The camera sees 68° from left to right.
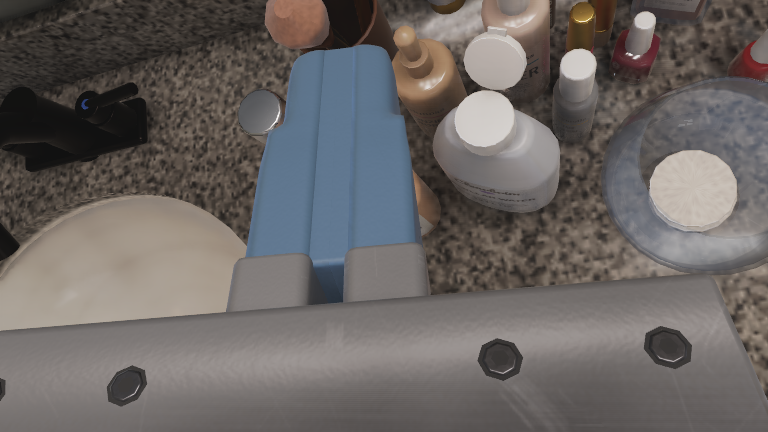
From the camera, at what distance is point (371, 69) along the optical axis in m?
0.108

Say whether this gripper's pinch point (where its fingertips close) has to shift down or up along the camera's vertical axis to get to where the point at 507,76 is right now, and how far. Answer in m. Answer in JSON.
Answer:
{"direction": "up", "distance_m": 0.054}

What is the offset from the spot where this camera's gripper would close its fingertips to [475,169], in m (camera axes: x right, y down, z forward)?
(0.064, -0.007, 0.229)

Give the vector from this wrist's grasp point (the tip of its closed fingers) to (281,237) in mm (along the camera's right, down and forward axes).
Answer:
(-9, 26, -44)

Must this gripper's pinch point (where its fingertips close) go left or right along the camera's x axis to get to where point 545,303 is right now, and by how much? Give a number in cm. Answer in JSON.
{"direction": "right", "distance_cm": 2.5}

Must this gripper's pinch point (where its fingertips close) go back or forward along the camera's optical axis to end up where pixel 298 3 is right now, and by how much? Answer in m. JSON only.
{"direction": "forward", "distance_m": 0.204}

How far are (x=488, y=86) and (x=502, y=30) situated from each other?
35mm

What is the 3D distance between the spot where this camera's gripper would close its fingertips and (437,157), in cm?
25.7

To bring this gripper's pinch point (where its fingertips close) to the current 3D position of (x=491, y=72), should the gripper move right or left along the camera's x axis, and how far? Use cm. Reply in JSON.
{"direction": "right", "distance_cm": 6.6}

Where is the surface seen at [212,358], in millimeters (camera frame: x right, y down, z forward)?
(-20, 17, 67)

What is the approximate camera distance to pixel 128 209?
0.643 m

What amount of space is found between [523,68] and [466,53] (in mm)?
32

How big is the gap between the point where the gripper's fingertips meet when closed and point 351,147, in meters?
0.036

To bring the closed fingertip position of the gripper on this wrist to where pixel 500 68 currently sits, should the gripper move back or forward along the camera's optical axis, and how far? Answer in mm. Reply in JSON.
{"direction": "forward", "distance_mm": 180}

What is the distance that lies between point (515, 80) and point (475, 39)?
3.1cm

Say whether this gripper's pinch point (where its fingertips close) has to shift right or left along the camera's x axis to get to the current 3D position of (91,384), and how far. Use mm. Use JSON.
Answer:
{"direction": "left", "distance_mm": 28}

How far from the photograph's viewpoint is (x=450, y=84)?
1.318 feet

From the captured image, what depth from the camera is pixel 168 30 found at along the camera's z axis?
551 mm

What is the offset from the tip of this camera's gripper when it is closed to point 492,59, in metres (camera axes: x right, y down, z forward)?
(0.065, -0.062, 0.178)

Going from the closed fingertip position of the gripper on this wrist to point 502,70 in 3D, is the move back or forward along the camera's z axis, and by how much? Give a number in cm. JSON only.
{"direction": "forward", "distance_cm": 18.1}
